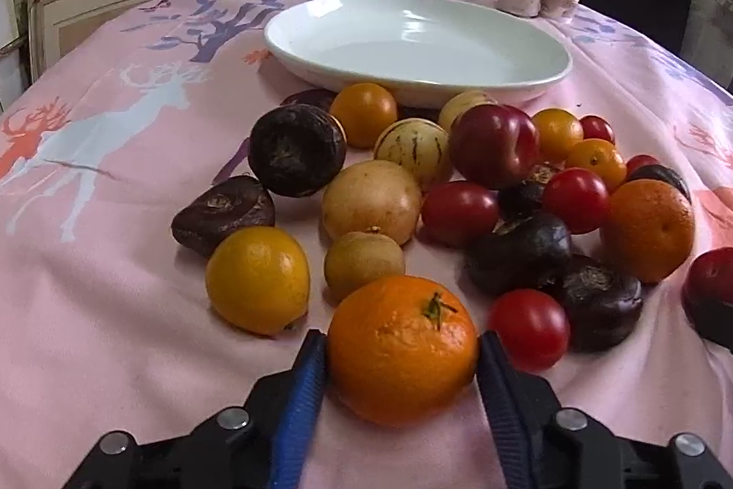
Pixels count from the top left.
> Which is the closer of the two, the white plate at x=417, y=45 or the mandarin at x=402, y=350?
A: the mandarin B: the white plate
A
> Before I do anything, I need to know how wide the mandarin at x=402, y=350 is.
A: 42 mm B: 10 mm C: 21 mm
A
